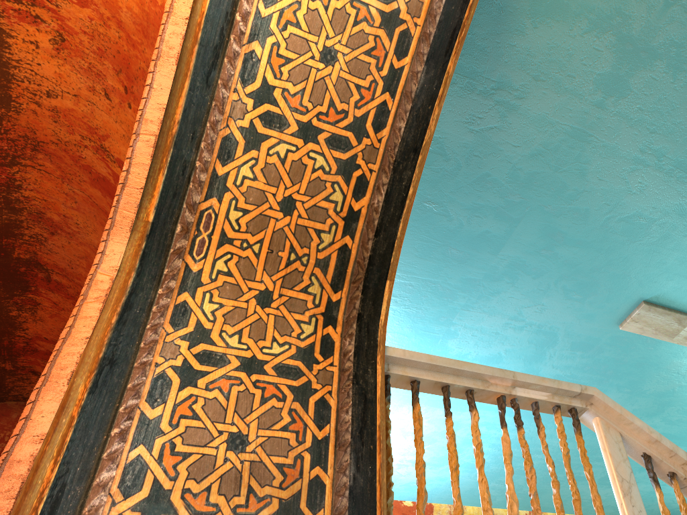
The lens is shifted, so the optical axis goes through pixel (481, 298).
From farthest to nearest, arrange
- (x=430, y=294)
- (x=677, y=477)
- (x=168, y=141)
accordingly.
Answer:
(x=430, y=294) → (x=677, y=477) → (x=168, y=141)

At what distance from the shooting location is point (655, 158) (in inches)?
150

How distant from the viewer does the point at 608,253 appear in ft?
14.4

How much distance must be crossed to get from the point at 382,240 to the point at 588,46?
5.23 ft

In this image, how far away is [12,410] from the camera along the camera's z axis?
5.80m

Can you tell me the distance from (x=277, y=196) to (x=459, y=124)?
1.28 meters

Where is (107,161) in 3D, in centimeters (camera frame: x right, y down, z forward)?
(-260, -95, 395)

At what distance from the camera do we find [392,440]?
5.94m

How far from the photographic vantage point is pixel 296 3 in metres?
2.48

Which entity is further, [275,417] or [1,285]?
[1,285]

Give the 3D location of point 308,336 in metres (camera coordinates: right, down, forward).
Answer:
(-0.77, 0.17, 2.54)

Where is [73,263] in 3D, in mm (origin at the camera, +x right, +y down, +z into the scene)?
(-3333, -282, 4662)

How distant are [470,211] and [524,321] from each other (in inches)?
51.4

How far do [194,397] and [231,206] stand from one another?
0.88 m

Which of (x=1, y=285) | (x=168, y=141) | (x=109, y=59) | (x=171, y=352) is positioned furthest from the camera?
(x=1, y=285)

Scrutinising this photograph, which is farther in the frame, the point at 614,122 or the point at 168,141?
the point at 614,122

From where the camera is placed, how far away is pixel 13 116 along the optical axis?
382 centimetres

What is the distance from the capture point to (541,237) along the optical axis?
4183 mm

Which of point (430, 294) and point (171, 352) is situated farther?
point (430, 294)

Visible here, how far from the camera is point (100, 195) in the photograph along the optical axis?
415cm

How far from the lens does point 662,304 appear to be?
4937 millimetres

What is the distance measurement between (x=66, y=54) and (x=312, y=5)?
7.03 feet

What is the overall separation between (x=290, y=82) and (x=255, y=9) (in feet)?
1.04
